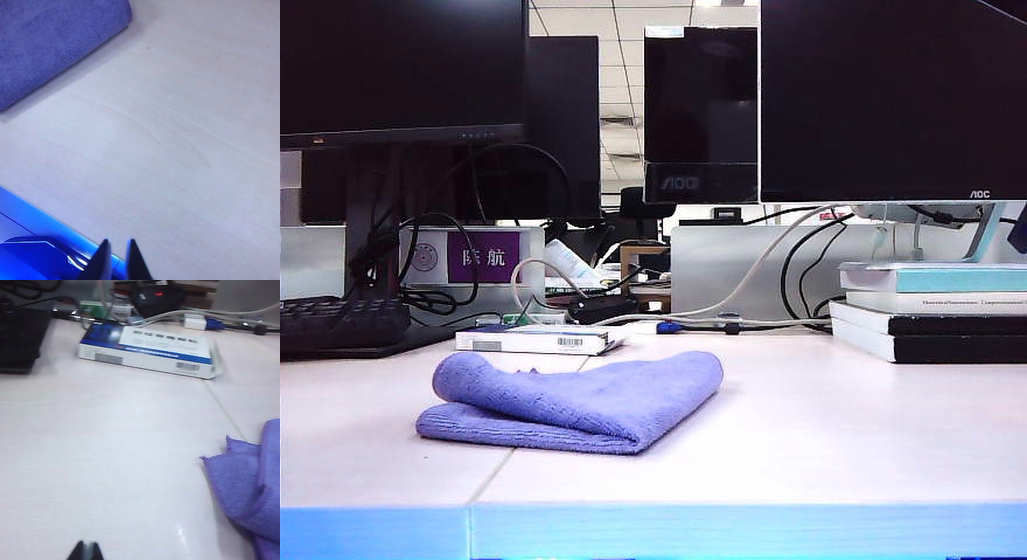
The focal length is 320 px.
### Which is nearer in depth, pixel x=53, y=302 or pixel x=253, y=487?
pixel x=253, y=487

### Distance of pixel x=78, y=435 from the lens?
approx. 31.4 centimetres

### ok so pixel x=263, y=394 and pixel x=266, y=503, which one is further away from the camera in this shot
pixel x=263, y=394

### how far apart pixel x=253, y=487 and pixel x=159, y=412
approx. 13.6 centimetres

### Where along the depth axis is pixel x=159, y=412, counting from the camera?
approx. 37.0 centimetres

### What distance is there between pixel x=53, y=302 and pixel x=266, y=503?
approx. 47.7 centimetres

